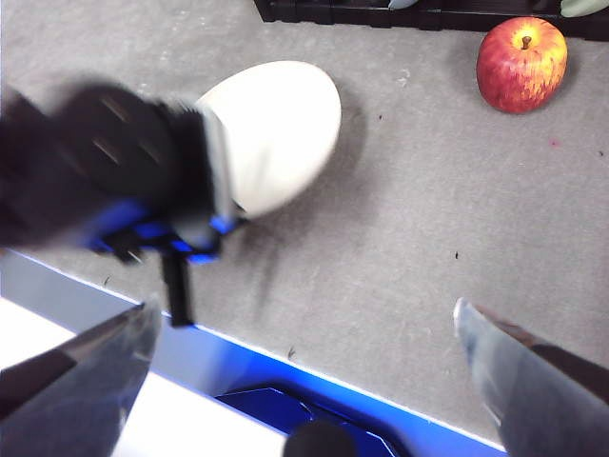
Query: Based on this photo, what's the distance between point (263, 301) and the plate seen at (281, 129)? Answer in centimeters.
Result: About 18.8cm.
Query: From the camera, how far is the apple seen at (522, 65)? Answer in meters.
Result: I'd say 0.343m.
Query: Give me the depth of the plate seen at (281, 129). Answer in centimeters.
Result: It's roughly 46.2cm from the lens.
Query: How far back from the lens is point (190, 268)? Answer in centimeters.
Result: Roughly 42.5cm.
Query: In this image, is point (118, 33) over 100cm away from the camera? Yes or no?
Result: No
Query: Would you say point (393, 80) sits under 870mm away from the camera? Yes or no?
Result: Yes
